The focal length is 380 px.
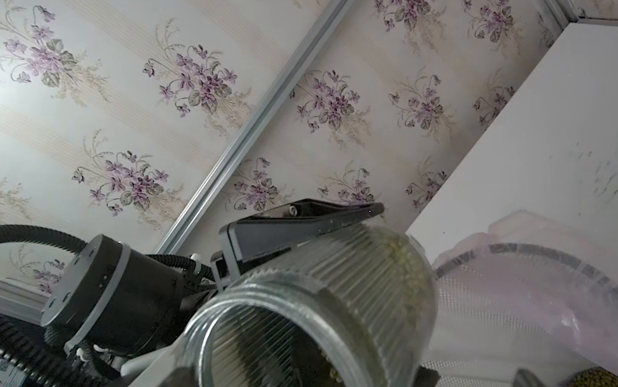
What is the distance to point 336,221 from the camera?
0.633 ft

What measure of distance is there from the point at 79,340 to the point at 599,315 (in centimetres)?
32.6

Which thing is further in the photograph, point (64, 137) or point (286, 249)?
point (64, 137)

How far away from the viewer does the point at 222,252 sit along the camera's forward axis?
230mm

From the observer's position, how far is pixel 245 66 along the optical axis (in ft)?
2.14

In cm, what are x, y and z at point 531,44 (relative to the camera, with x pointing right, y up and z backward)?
(48.0, 29.8, -74.5)

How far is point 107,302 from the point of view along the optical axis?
0.24 meters

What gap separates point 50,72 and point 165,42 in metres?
0.17

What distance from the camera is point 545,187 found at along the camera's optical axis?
574 mm

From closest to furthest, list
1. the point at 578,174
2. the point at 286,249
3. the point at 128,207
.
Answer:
the point at 286,249 < the point at 578,174 < the point at 128,207

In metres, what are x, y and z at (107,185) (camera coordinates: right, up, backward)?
(-0.341, 0.015, -0.691)

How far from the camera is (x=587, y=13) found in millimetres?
674

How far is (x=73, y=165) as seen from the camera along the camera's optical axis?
66.6 centimetres

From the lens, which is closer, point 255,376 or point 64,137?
point 255,376

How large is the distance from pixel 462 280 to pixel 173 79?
0.54 meters

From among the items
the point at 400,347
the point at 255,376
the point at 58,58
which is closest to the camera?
the point at 400,347

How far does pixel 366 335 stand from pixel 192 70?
1.980ft

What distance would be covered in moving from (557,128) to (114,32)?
0.74 m

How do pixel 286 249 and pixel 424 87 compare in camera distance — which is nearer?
pixel 286 249

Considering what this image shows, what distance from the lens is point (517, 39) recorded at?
2.407 ft

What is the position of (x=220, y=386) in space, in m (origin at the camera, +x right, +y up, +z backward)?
(-0.033, -0.070, -0.156)

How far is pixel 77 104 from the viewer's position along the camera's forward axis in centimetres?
62.9

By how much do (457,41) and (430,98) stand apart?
0.11 m
